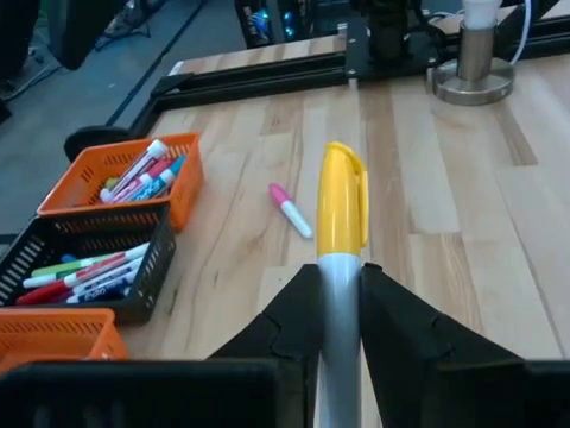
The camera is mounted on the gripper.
Compare the depth of pixel x=415, y=274 and the yellow cap at x=339, y=203. Which is farther?
Options: the yellow cap at x=339, y=203 | pixel x=415, y=274
Answer:
pixel x=415, y=274
Depth-wise, which is further back, pixel x=306, y=372 or pixel x=349, y=192?
Options: pixel x=306, y=372 | pixel x=349, y=192
Answer:
pixel x=349, y=192
closest to cam between pixel x=267, y=338 and pixel x=248, y=264?
Options: pixel x=267, y=338 | pixel x=248, y=264
Answer:
pixel x=267, y=338
Estimate the true distance between the yellow cap at x=339, y=203 and pixel x=236, y=65.
Options: 25.4 inches | 36.2 inches
Answer:
25.4 inches
Depth of pixel x=236, y=65 from the viewer?
Options: 14.0 inches | 27.3 inches
Answer:
27.3 inches
